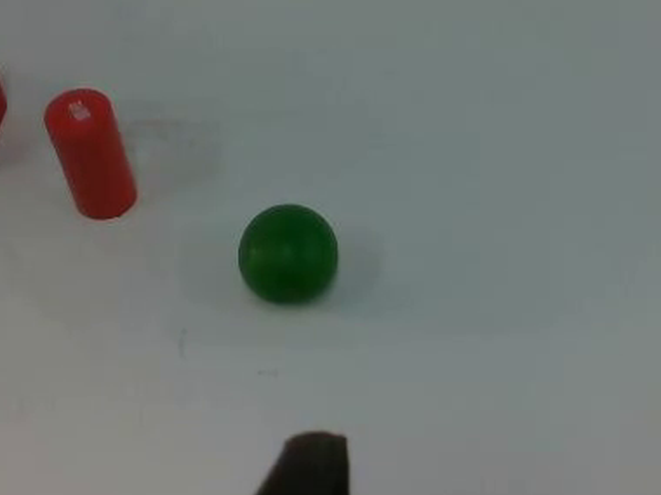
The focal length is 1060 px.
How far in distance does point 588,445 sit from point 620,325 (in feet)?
0.203

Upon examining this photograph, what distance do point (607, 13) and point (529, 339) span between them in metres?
0.230

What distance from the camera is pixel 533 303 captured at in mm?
469

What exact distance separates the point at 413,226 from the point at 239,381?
0.370ft

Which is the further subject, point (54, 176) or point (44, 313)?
point (54, 176)

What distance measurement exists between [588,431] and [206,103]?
26.1 centimetres

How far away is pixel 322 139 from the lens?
1.763 feet

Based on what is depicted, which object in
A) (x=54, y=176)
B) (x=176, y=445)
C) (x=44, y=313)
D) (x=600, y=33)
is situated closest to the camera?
(x=176, y=445)

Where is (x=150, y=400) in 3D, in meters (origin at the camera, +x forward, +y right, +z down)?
(0.447, -0.074, 0.063)

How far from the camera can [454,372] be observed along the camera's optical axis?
0.449 meters

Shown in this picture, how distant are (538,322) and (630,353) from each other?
41mm

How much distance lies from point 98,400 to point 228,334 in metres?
0.060

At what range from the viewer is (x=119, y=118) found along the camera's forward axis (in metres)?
0.553

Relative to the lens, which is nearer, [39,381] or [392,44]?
[39,381]

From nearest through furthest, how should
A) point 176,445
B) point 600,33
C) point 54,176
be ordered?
point 176,445 < point 54,176 < point 600,33

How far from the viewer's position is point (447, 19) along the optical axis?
59.2 centimetres

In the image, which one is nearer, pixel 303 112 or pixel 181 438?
pixel 181 438

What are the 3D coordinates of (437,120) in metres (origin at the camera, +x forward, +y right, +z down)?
(0.543, 0.055, -0.066)

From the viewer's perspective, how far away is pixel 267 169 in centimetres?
52.6

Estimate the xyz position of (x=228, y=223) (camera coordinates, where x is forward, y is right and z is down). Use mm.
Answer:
(506, -48, -12)

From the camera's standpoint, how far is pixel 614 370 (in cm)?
44.5

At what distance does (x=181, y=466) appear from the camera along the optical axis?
1.403 ft

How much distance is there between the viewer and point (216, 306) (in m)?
0.475
